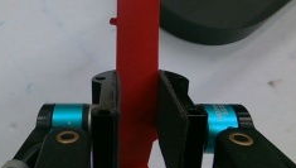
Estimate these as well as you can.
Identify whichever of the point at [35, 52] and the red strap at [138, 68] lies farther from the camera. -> The point at [35, 52]
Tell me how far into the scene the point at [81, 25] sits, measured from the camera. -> 9.9 in
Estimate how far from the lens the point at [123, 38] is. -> 3.9 in
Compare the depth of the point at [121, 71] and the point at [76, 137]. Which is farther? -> The point at [121, 71]
